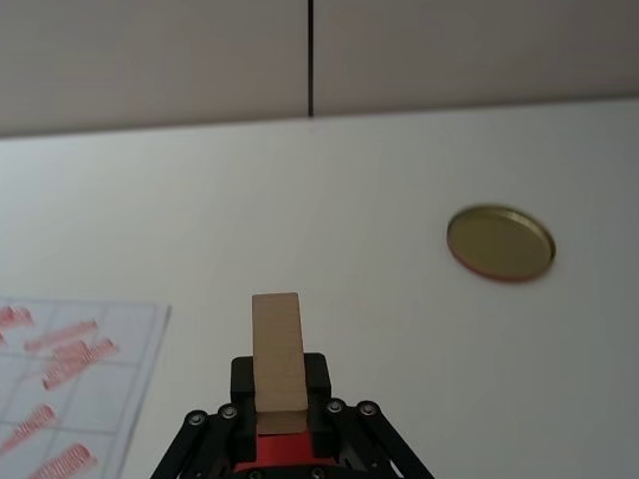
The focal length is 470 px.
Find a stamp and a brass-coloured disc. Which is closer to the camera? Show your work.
Stamp: pixel (279, 351), depth ≈ 16.7 cm
Brass-coloured disc: pixel (499, 241), depth ≈ 31.2 cm
Comparison: 16.7 < 31.2
Closer to the camera: stamp
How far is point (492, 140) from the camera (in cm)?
38.3
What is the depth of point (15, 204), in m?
0.364
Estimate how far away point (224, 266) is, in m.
0.315
